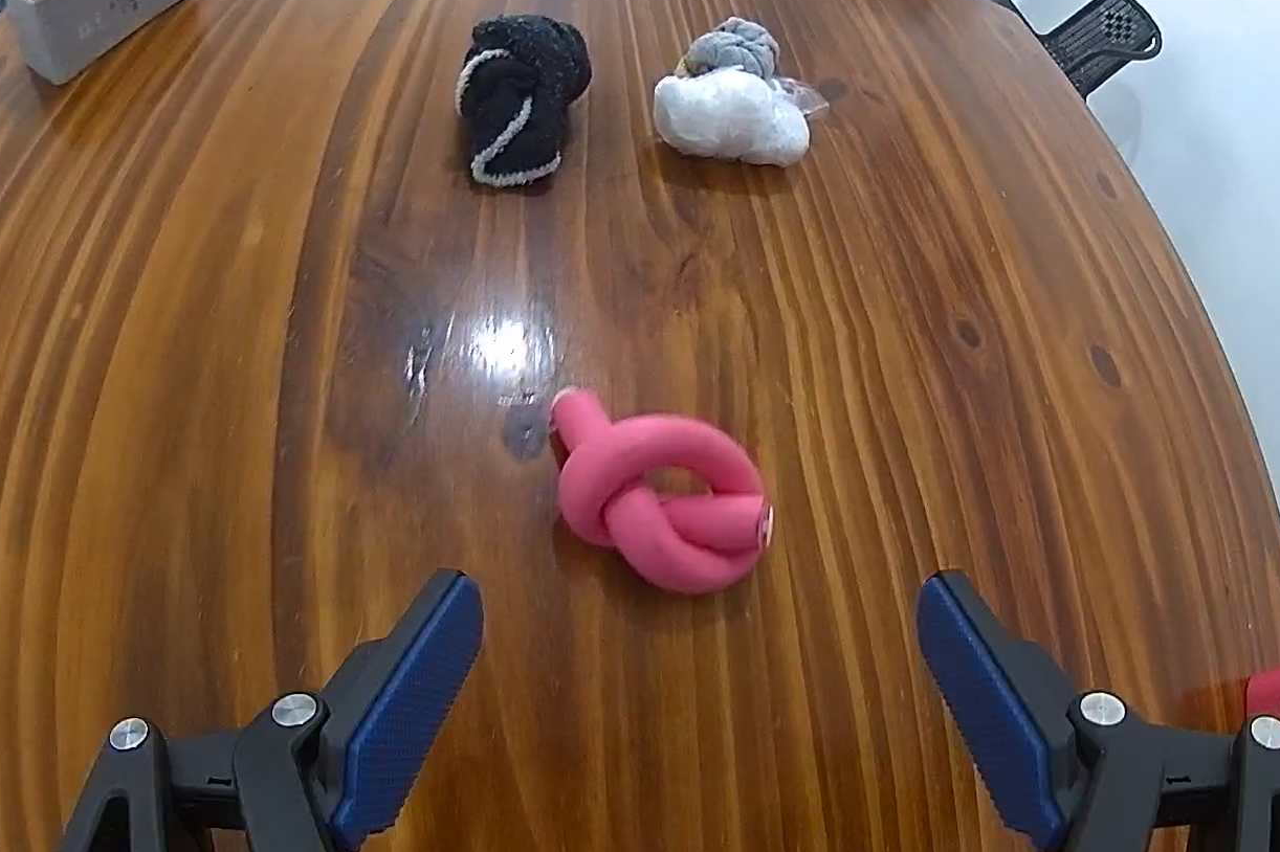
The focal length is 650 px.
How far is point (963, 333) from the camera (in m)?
0.281
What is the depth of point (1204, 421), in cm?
33.7
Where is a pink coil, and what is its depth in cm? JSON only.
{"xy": [702, 542], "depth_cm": 17.7}
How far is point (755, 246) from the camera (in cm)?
26.2
